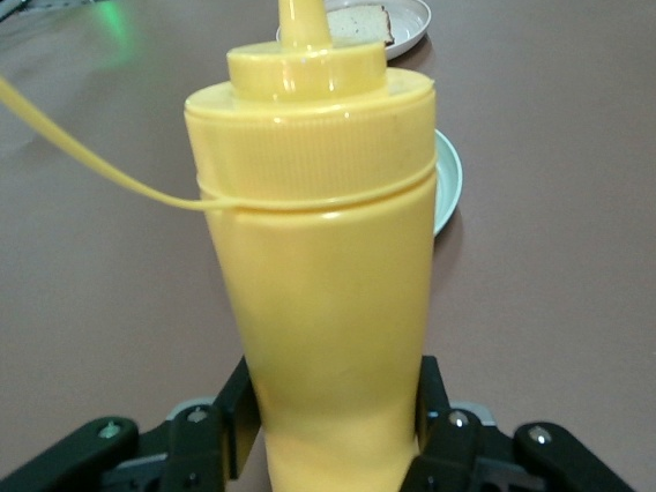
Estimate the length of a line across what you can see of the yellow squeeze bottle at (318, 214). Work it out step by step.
True size ≈ 4.8 cm
Edge pixels: (207, 214), (433, 214)
Apparent size = 433 - 207 = 226 px
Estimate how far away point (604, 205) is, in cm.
33.0
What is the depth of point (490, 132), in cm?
41.1
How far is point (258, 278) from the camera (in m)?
0.093
